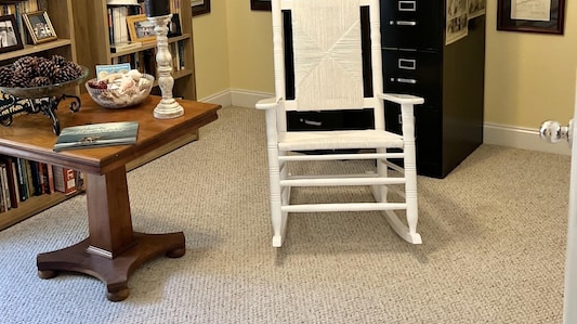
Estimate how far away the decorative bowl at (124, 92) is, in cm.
278.5
